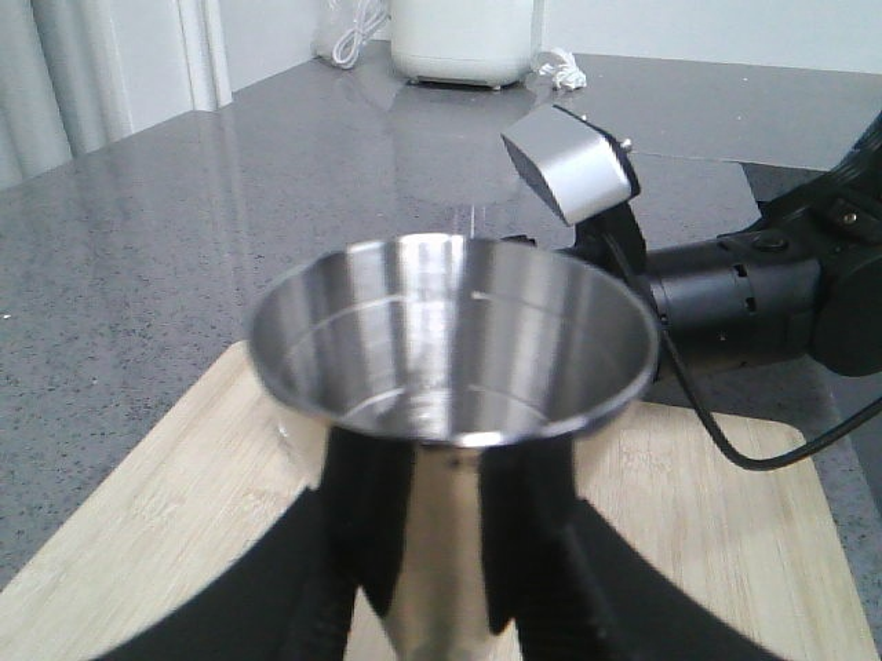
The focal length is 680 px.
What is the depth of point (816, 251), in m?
0.274
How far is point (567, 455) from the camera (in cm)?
6.8
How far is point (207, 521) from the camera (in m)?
0.252
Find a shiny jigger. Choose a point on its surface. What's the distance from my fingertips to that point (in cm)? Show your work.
Where the fingertips would meet: at (439, 495), depth ≈ 11.6 cm
Shiny jigger: at (448, 364), depth ≈ 10.8 cm
Ahead = object depth - fingertip depth = 10.8 - 11.6 = -0.8 cm
Right of the fingertips ≈ 0.1 cm
Down from the fingertips ≈ -2.3 cm
Total distance = √(ahead² + right² + down²) = √((-0.8)² + 0.1² + (-2.3)²) = 2.4 cm
